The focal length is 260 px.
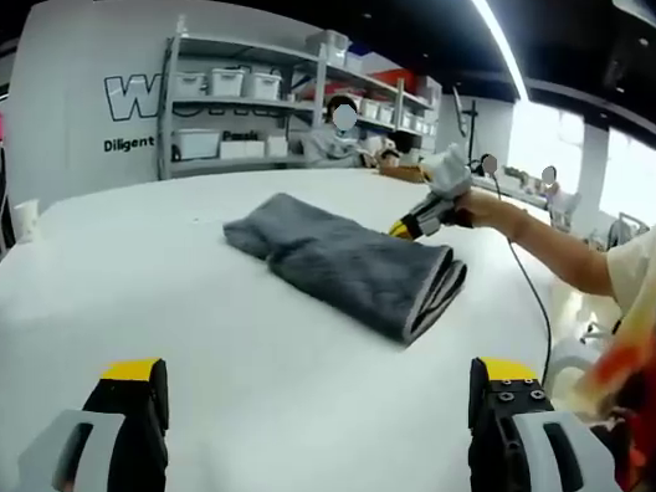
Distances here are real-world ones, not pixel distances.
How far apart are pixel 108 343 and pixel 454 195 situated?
48.5cm

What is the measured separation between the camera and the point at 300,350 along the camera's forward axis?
0.213 meters

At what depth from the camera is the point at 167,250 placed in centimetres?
35.1

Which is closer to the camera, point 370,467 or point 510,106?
point 370,467

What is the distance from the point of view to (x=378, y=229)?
1.738ft

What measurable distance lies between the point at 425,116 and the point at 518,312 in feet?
15.995

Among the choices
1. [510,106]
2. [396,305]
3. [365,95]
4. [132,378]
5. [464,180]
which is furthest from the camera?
[510,106]

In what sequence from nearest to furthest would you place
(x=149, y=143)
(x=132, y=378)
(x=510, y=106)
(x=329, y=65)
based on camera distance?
(x=132, y=378) → (x=149, y=143) → (x=329, y=65) → (x=510, y=106)

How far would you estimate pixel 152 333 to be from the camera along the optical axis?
0.196m

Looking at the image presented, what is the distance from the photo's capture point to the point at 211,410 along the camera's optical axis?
143 mm

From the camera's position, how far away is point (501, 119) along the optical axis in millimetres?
4181

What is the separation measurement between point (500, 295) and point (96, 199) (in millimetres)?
1081

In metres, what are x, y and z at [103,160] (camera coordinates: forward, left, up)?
(1.683, 2.075, 0.801)

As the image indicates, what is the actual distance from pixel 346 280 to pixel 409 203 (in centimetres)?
62.3

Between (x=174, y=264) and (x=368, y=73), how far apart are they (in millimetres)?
4281

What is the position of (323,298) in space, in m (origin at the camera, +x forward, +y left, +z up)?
(0.286, 0.005, -0.058)

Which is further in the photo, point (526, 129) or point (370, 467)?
point (526, 129)

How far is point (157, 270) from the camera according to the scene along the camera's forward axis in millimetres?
295

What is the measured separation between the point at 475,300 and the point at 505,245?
338mm

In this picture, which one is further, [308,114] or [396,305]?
[308,114]

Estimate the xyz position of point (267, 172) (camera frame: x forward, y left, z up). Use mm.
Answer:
(1178, 281, 347)

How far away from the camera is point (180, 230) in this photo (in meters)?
0.430

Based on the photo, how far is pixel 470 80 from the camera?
3.861 m
